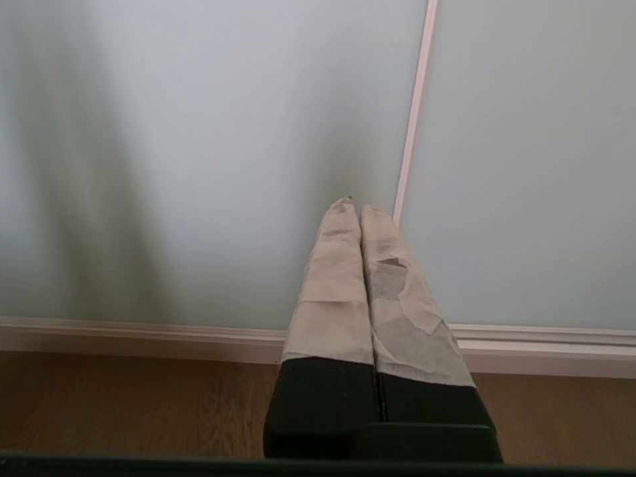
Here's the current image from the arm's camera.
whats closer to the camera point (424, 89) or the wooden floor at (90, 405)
point (424, 89)
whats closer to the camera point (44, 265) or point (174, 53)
point (174, 53)
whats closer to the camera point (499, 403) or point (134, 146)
point (134, 146)
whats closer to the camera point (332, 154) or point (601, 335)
point (332, 154)
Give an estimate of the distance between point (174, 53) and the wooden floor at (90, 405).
67.8cm
